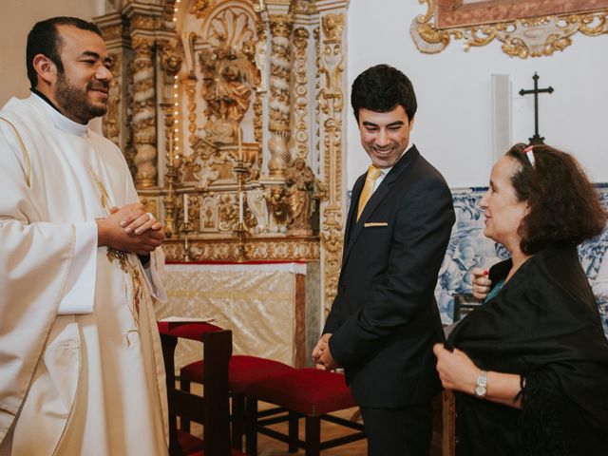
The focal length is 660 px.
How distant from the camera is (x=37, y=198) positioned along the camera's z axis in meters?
2.17

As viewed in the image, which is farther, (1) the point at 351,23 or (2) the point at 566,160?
(1) the point at 351,23

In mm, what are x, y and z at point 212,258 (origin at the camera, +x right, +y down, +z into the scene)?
(-961, 324, 6887)

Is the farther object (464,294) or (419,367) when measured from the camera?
(464,294)

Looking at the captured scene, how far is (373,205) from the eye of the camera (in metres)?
2.26

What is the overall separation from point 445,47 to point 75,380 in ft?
15.8

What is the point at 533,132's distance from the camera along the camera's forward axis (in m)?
5.60

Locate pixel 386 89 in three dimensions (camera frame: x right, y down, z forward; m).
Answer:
(0.28, -0.47, 2.21)

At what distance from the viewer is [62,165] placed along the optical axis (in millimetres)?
2281

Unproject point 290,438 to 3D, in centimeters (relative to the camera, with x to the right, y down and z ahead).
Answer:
(-8, 124, 387)

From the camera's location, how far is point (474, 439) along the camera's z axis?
1800 millimetres

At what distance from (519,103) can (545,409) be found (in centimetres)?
446

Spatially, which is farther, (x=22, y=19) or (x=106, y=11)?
(x=106, y=11)

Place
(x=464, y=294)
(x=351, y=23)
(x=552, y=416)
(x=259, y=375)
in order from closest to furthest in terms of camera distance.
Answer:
(x=552, y=416), (x=259, y=375), (x=464, y=294), (x=351, y=23)

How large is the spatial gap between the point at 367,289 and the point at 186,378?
2.11 metres

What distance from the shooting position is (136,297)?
2.35 meters

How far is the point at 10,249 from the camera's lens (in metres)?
1.97

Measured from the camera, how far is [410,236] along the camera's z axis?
2135mm

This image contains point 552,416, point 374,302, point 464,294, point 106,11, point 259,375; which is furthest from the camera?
point 106,11

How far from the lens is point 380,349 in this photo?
218cm

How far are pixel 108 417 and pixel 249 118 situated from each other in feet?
17.6

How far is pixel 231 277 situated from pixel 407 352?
421cm

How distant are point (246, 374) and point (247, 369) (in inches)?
4.2
